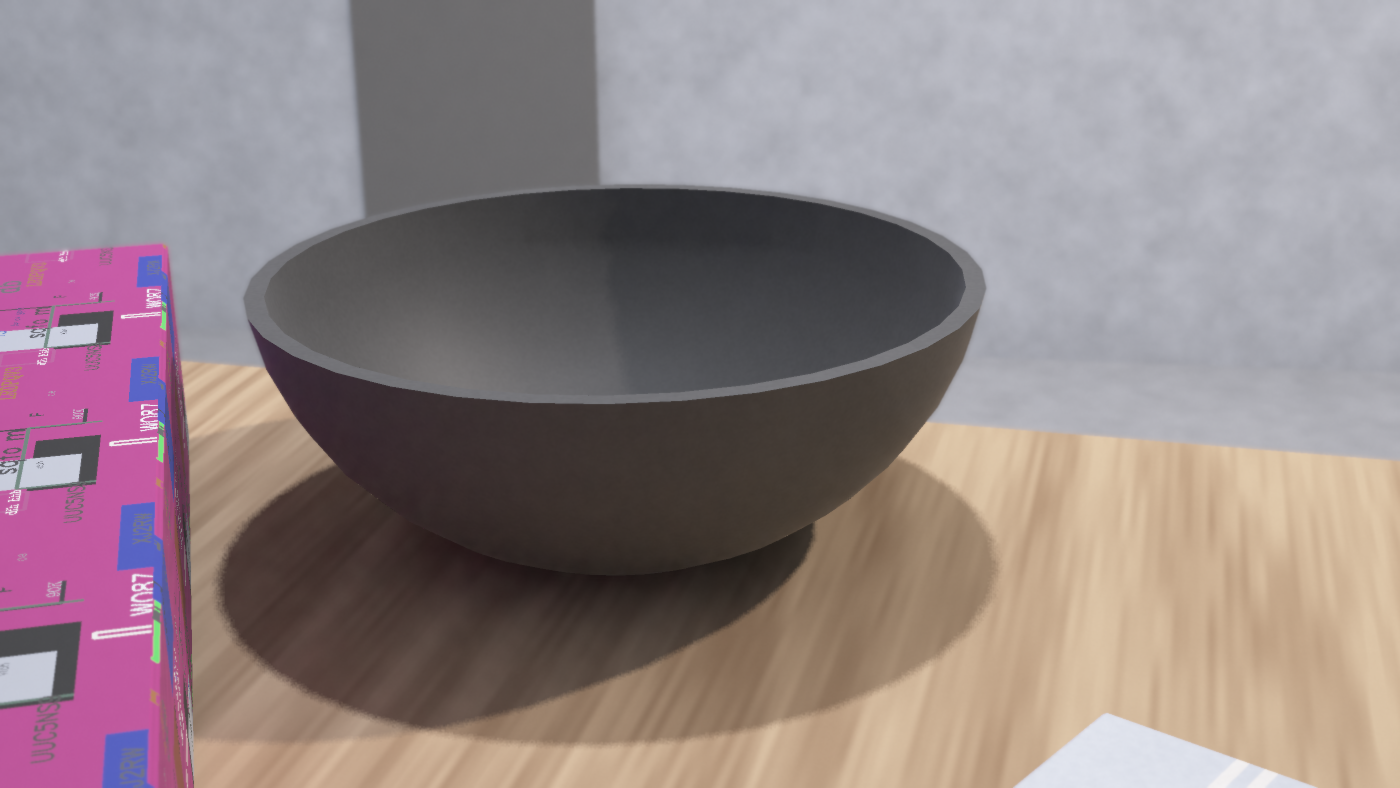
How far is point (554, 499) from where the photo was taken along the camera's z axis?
0.798 feet

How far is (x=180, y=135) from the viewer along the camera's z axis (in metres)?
2.727

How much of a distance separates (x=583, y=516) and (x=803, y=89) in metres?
2.378

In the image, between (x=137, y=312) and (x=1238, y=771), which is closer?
(x=1238, y=771)

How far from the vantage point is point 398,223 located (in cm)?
31.7

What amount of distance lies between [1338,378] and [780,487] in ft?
8.169

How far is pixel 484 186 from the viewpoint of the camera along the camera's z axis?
2658 millimetres

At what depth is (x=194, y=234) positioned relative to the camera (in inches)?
109.36

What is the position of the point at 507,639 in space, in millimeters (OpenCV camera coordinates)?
(-26, 33, 257)

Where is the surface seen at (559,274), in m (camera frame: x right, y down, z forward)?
(-0.025, -0.021, 0.331)

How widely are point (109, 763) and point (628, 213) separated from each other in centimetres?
18.7

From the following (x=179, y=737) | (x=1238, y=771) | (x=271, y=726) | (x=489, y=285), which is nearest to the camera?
(x=1238, y=771)

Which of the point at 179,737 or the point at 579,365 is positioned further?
the point at 579,365

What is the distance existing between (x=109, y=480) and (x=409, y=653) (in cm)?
5.1

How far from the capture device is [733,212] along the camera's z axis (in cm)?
32.9

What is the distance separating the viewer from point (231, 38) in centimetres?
266.5

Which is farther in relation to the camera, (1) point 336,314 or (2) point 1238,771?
(1) point 336,314

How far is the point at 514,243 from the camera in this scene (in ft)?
1.080

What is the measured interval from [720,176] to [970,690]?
2.420 metres

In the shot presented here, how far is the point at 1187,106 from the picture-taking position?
2.517 metres

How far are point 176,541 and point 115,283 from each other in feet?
0.226

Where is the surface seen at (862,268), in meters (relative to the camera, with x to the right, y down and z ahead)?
(0.027, -0.021, 0.315)

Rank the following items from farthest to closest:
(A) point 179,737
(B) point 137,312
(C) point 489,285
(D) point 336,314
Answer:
(C) point 489,285 → (D) point 336,314 → (B) point 137,312 → (A) point 179,737
